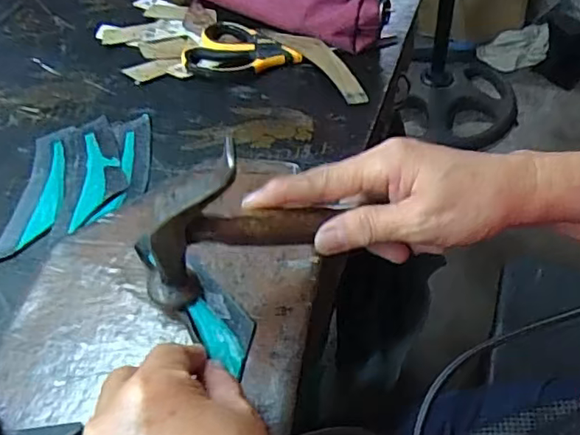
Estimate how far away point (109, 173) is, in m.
0.442
